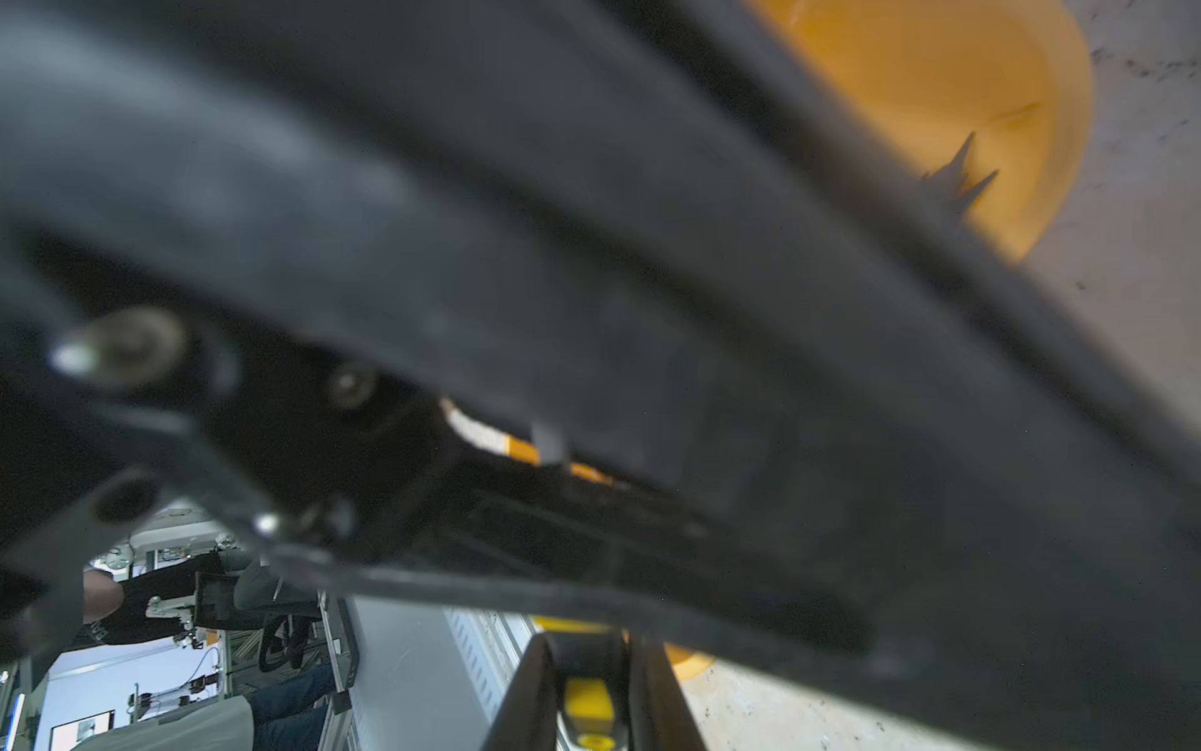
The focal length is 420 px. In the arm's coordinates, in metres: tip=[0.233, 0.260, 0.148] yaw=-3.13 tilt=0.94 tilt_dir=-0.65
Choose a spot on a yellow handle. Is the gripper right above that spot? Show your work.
Yellow handle: at (586, 705)
Where the gripper would land: (815, 527)
Gap right in the picture ≈ 0.011 m, after correcting for the viewing angle (in raw pixels, the point is left of the landing spot)
Gap up in the picture ≈ -0.006 m
Picture right, in the arm's axes = (cos(yaw), sin(yaw)) = (cos(-3.13), sin(-3.13)) = (-1.000, -0.012)
Picture up, in the arm's axes = (-sin(yaw), cos(yaw)) = (0.012, -1.000)
Move = gap right × picture right + gap up × picture up = 0.011 × (-1.000, -0.012) + (-0.006) × (0.012, -1.000) = (-0.011, 0.006) m
Goal = tip + move = (0.233, 0.260) + (-0.011, 0.006) = (0.222, 0.266) m
Distance to move = √((-0.011)² + 0.006²) = 0.013 m
Lined up (within 0.02 m)? 0.013 < 0.02, so yes
